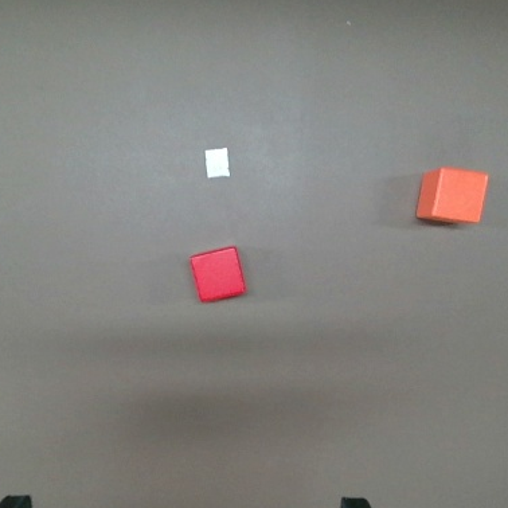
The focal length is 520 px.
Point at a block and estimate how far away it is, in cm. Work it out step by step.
Position in the image: (450, 192)
Opposite edges: (421, 190), (485, 200)
Span in the image = sqrt((485 - 421)^2 + (200 - 190)^2) = 65 px
True span: about 6.2 cm
Depth = focal length * true span / span in the image = 520 * 6.2 / 65 = 49.6 cm
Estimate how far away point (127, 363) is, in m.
0.595
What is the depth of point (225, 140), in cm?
55.3
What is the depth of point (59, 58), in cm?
54.1
